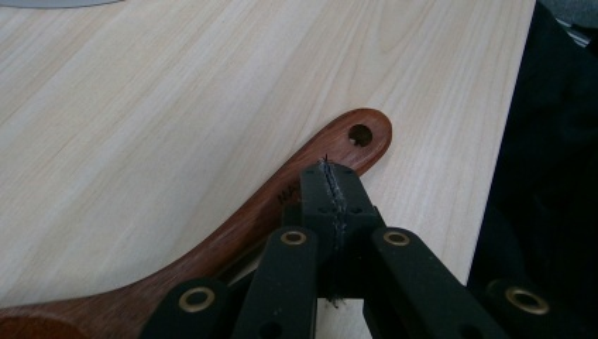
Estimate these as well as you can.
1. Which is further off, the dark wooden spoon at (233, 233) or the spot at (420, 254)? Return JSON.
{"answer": "dark wooden spoon at (233, 233)"}
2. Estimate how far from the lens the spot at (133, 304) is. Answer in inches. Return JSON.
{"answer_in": 3.3}
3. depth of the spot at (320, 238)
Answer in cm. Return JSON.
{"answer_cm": 7.7}
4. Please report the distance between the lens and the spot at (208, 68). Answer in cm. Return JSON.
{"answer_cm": 13.8}
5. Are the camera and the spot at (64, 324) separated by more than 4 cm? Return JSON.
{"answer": true}
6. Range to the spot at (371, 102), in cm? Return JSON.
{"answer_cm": 14.2}
